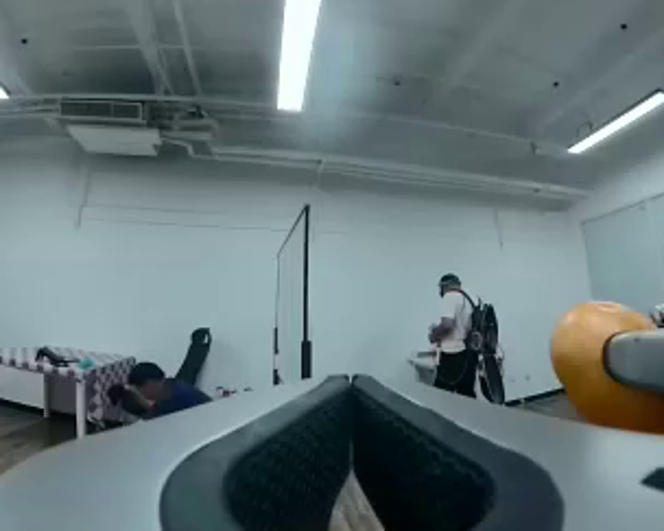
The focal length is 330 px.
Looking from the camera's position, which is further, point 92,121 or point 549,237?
point 549,237

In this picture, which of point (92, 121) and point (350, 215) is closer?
point (92, 121)

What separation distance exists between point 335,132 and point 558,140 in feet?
11.429

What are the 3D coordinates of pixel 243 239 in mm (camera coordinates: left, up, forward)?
(984, 277, 3620)

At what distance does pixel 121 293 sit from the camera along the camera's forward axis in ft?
10.785

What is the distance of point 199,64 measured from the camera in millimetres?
2845

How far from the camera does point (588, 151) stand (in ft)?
13.593

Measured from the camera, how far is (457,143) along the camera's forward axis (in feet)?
14.071

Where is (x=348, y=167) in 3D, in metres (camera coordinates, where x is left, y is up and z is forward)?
(-0.171, 1.040, 3.390)

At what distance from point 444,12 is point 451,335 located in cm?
288.3

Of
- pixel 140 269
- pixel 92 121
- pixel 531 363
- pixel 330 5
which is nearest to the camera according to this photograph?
pixel 330 5

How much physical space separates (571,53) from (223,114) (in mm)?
3824

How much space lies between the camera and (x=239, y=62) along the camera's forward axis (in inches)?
112.04

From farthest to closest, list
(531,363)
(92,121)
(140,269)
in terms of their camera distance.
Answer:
(531,363) → (140,269) → (92,121)

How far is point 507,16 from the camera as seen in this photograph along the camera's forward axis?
221.8cm

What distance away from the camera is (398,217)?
13.011 ft

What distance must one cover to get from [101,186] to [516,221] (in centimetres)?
544.3

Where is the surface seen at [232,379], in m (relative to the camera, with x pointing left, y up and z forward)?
(1.039, -1.210, 3.416)

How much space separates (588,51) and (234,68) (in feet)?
12.417

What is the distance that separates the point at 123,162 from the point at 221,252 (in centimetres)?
163.9

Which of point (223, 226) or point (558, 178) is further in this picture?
point (558, 178)

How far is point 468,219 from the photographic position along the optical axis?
4.167 metres

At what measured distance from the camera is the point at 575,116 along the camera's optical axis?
3623 millimetres
